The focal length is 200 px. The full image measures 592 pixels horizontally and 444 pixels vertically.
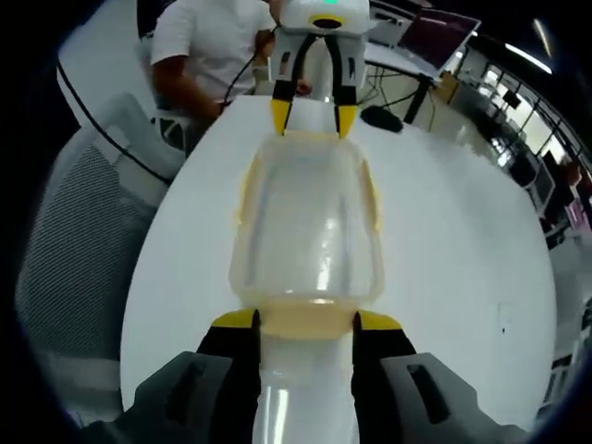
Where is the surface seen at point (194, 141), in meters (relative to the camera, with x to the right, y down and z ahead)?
(-0.375, -0.283, 0.551)

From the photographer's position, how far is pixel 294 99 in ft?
1.308

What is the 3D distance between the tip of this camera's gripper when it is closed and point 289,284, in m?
0.045

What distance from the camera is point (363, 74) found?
0.149 metres

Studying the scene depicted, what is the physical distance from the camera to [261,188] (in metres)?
0.191

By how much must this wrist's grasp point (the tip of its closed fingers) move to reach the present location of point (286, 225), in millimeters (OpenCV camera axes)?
(-28, -55, 53)

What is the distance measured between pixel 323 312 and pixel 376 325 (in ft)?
0.124

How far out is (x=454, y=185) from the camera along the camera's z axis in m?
0.310

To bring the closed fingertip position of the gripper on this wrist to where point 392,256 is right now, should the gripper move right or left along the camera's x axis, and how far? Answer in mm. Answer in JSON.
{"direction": "right", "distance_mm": 97}

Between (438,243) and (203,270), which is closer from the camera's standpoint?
(203,270)

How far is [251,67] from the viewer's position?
1.979 ft

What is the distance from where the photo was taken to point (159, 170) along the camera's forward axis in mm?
232

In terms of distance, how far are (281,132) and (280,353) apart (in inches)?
9.07

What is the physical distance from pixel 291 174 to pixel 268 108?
27.0cm

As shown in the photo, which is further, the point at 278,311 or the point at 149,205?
the point at 149,205

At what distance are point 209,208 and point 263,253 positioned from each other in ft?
0.369

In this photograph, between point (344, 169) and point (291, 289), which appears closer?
point (291, 289)

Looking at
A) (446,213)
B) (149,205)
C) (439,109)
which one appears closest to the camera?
(149,205)

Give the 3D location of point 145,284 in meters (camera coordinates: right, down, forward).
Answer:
(-0.194, 0.073, 0.173)

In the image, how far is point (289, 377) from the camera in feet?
0.486

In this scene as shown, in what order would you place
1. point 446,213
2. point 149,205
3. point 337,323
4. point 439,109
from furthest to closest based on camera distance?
point 439,109
point 446,213
point 149,205
point 337,323

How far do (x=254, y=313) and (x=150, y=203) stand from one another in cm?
25.3

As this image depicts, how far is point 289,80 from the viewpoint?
0.158 meters

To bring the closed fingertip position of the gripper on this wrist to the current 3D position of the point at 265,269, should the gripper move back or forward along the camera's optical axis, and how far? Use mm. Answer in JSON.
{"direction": "forward", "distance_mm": 42}

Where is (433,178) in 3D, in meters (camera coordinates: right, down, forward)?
(0.243, -0.086, 0.306)

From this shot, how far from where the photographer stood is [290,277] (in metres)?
0.167

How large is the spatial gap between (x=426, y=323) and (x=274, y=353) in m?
0.179
